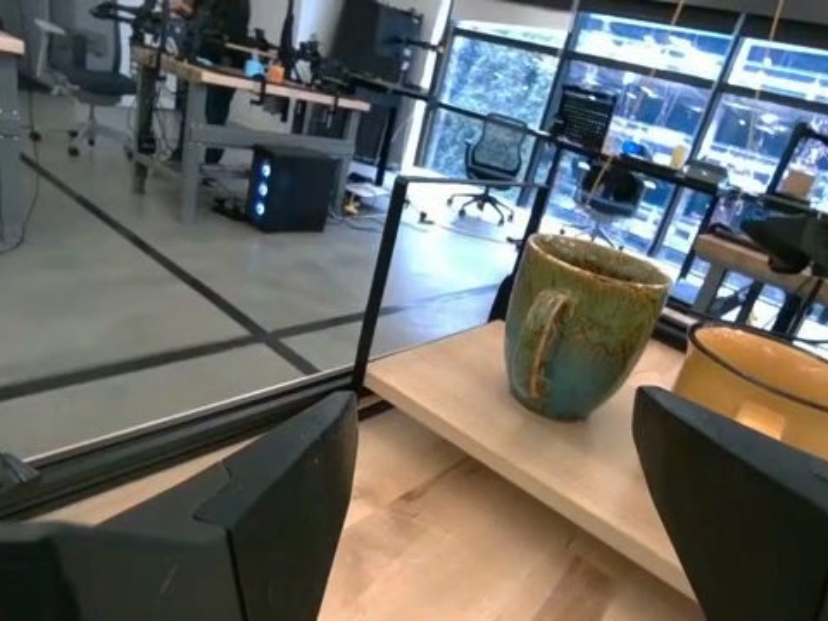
approach-axis distance from the jaw tips to the mug at <587, 299> ... 9 inches.
gripper lateral delta to the mug at <587, 299> ... 3 inches right.
